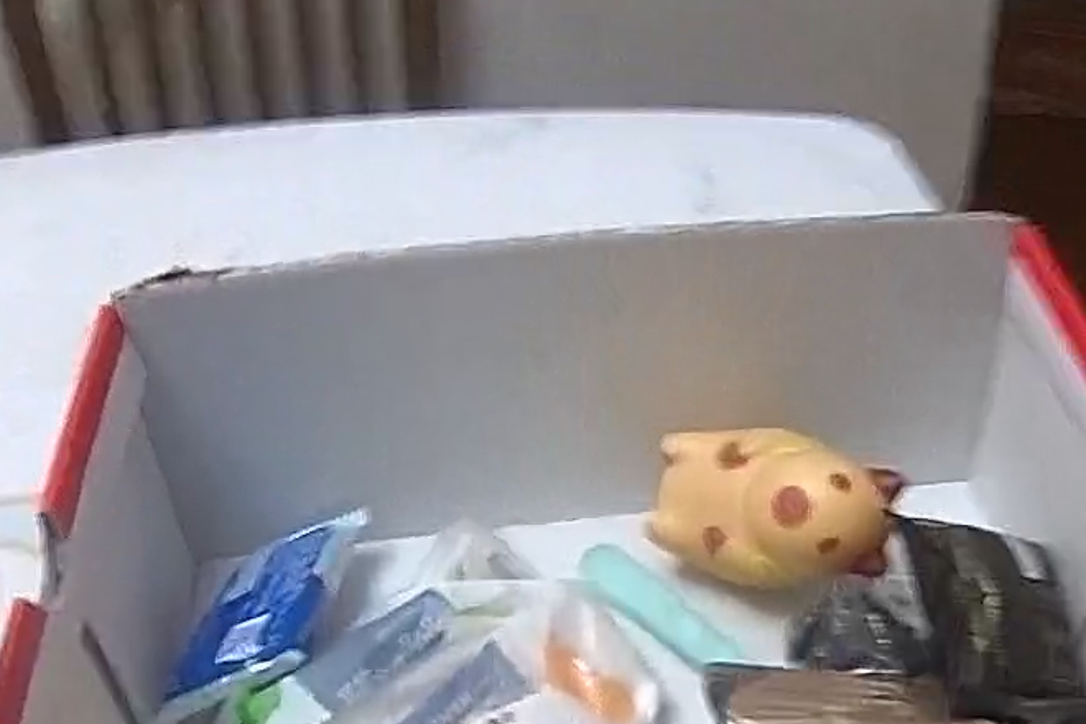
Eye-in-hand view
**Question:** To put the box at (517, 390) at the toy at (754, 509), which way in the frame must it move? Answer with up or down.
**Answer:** Down.

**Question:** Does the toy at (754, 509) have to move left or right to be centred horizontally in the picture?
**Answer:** Left.

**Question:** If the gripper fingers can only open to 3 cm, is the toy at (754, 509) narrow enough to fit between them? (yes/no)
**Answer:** No.

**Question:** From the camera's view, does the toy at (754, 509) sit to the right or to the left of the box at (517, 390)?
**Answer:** Right.

